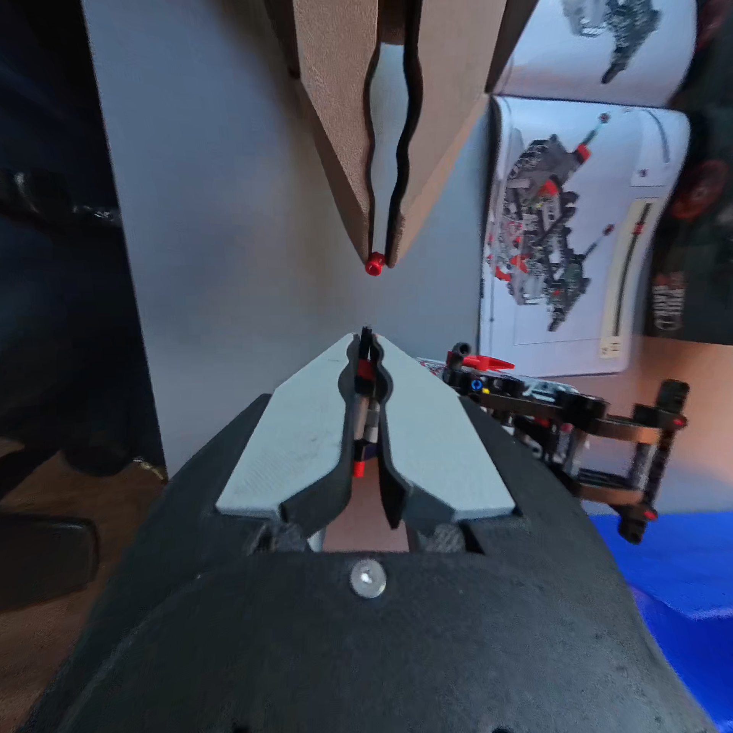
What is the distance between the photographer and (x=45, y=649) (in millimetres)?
973

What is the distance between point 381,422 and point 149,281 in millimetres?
191

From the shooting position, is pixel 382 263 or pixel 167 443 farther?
pixel 167 443

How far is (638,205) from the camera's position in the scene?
0.216 m

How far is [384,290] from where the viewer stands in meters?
0.217

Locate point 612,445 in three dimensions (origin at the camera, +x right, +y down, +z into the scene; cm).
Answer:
(21.7, 6.9, 27.1)

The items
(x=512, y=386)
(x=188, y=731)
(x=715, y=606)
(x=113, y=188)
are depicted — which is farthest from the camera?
(x=113, y=188)

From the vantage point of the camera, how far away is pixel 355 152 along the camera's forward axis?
107mm

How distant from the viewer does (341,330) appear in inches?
8.59

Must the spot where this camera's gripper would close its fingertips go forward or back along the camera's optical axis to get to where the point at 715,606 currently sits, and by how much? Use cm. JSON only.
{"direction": "forward", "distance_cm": 2.7}

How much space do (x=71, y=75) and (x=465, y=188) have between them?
0.928 ft

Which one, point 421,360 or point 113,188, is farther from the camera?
point 113,188

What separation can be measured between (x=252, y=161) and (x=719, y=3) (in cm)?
29.9

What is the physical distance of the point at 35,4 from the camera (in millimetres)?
206

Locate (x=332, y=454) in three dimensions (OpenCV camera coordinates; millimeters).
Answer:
(-8, 22, 76)

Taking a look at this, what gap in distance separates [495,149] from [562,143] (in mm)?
40

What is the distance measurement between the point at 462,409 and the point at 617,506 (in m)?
0.109

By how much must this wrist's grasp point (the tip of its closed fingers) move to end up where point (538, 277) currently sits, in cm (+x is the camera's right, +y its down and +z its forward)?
(12.8, -5.2, 7.6)

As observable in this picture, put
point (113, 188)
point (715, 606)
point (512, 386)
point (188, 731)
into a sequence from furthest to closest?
point (113, 188) → point (715, 606) → point (512, 386) → point (188, 731)

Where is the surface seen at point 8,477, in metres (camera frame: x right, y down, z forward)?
(-0.416, 0.129, 0.358)

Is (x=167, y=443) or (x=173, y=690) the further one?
(x=167, y=443)

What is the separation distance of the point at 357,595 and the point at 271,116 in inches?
9.41

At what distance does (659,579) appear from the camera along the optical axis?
7.91 inches

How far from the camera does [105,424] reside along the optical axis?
29.2 cm

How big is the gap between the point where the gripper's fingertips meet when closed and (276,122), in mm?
149

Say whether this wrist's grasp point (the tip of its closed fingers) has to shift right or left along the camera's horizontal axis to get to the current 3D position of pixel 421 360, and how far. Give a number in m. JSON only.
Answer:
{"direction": "right", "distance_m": 0.037}

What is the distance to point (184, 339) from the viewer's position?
20.5cm
